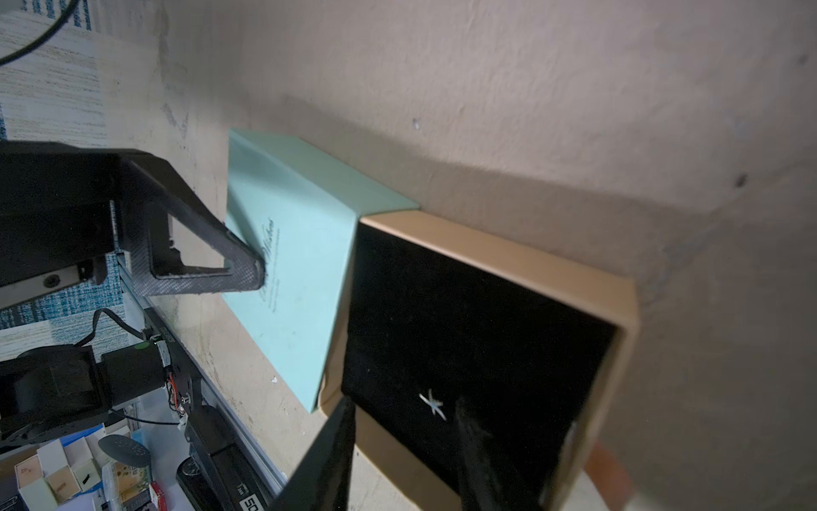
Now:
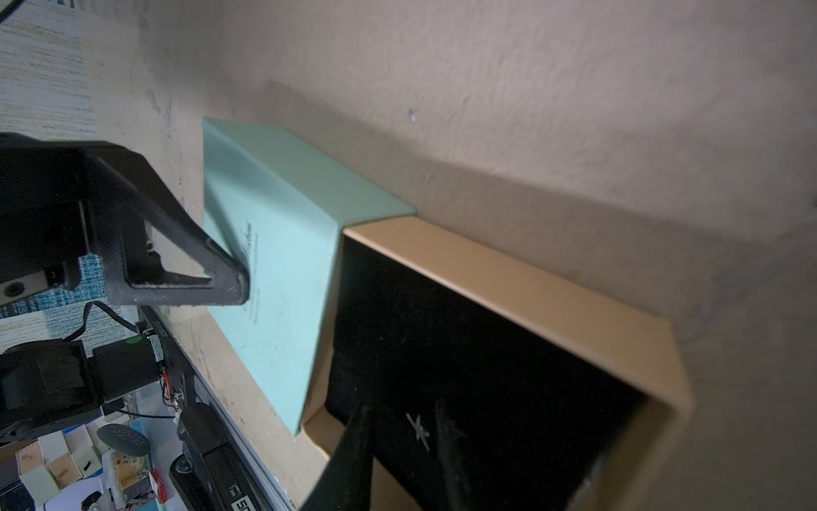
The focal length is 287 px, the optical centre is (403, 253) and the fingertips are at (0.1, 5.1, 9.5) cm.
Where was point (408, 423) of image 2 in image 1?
[420, 396]
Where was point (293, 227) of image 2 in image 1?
[315, 217]
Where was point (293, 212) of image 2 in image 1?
[315, 204]
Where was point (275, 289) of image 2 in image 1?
[294, 278]
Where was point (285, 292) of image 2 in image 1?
[304, 280]
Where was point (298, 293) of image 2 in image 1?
[317, 278]
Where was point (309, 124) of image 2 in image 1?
[322, 133]
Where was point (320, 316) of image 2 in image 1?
[337, 297]
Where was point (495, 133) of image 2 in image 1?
[487, 137]
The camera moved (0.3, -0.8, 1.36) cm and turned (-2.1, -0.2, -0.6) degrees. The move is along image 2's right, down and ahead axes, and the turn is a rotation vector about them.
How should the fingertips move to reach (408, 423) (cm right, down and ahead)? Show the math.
Match in image 1: (420, 396)
Lens distortion: small
Without the rotation = (420, 396) rotated by (2.1, 0.2, 0.6) degrees = (419, 383)
Disparity in y = 383 - 423 = -40 px
Pixels from centre = 383 - 253 = 130 px
Depth = (focal length * move down - pixels from centre * move ahead) / disparity = (287 * (-0.8) - 130 * 1.36) / (-40) = (-229.6 - 176.8) / (-40) = -406.4 / (-40) = 10.2 cm
Right of the camera ~ 0.2 cm
Down from the camera ~ 5.7 cm
Offset = (right, down, depth) - fingertips = (0.2, 5.7, 10.2) - (0.1, 5.1, 9.5) = (0.1, 0.6, 0.7) cm
Is that point where the fingertips would close? yes
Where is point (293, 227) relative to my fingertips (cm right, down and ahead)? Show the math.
Match in image 1: (315, 217)
Lens distortion: small
Without the rotation = (315, 217) rotated by (2.1, 0.2, 0.6) degrees = (316, 205)
Disparity in x = 316 - 293 = 23 px
Pixels from centre = 316 - 403 = -87 px
Depth = (focal length * move right - pixels from centre * move ahead) / disparity = (287 * 0.3 - (-87) * 1.36) / 23 = (86.1 - (-118.32)) / 23 = 204.42 / 23 = 8.9 cm
Right of the camera = (x - centre x) * depth / focal length = (293 - 403) * 8.9 / 287 = -3.4 cm
Down from the camera = (y - centre y) * depth / focal length = (227 - 253) * 8.9 / 287 = -0.8 cm
Offset = (right, down, depth) - fingertips = (-3.4, -0.8, 8.9) - (0.1, 5.1, 9.5) = (-3.5, -5.9, -0.6) cm
Is that point where the fingertips would close? no
